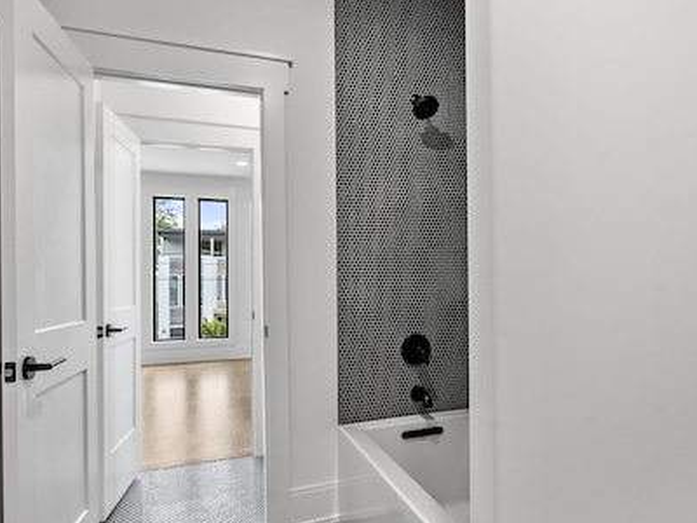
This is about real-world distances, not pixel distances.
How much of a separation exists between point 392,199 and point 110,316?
1.51 m

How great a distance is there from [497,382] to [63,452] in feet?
5.11

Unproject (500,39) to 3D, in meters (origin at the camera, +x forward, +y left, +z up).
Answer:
(1.03, -0.31, 0.45)

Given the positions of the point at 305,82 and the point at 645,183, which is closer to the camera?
the point at 645,183

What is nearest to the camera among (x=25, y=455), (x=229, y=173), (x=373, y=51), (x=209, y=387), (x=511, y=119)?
(x=511, y=119)

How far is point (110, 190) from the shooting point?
271 centimetres

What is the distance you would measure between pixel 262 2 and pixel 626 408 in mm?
2325

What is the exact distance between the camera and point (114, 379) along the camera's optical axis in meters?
2.78

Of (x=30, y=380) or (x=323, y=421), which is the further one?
(x=323, y=421)

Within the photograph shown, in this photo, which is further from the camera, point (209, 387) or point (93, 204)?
point (209, 387)

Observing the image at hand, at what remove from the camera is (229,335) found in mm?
7960

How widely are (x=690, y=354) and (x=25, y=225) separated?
71.0 inches

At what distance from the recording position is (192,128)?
3.65 metres

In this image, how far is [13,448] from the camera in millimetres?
1476

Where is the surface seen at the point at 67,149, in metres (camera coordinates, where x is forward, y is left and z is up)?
(1.96, 0.95, 0.38)

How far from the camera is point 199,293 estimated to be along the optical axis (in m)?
7.91

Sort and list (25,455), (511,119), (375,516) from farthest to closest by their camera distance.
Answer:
(375,516) > (25,455) > (511,119)

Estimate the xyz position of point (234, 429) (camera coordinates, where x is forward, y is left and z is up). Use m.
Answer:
(4.08, 0.87, -1.33)

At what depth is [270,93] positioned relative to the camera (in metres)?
2.48

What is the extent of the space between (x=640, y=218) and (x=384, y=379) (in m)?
1.66

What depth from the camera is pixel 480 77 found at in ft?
3.50

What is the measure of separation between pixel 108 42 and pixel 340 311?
58.4 inches

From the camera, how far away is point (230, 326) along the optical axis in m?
7.96
